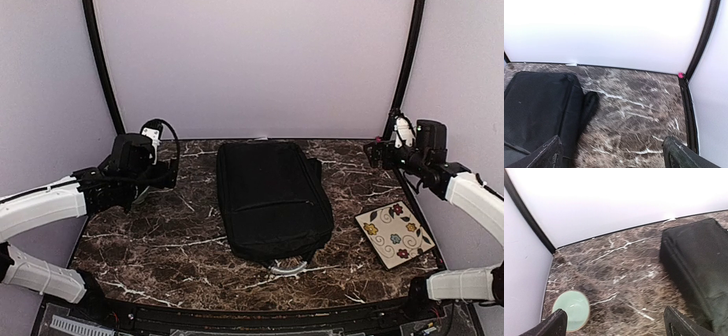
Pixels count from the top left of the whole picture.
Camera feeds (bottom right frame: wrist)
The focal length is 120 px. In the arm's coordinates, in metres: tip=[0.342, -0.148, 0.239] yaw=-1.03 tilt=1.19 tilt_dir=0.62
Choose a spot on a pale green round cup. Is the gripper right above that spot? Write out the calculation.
Pale green round cup: at (572, 310)
Where the gripper would land: (634, 334)
Offset right in the image: about -0.168 m
Offset up in the image: about 0.067 m
Image right, in the arm's axes = (cos(yaw), sin(yaw)) = (cos(-1.03), sin(-1.03)) = (0.515, -0.857)
Image up, in the arm's axes = (-sin(yaw), cos(yaw)) = (0.857, 0.515)
Move = offset right * image right + offset up * image up = -0.168 * (0.515, -0.857) + 0.067 * (0.857, 0.515) = (-0.029, 0.178) m
New position = tip + move = (0.342, -0.148) + (-0.029, 0.178) = (0.313, 0.030) m
Length of the move = sqrt((-0.029)^2 + 0.178^2) = 0.180 m
Lined up (within 0.02 m)? 0.180 >= 0.02, so no
